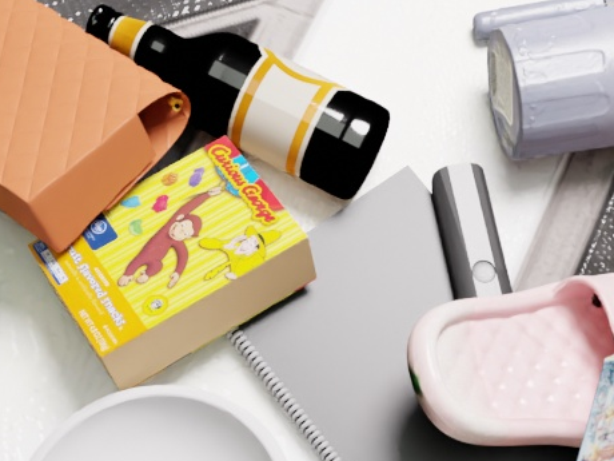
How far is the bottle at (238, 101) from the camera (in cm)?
71.4
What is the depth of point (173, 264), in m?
0.658
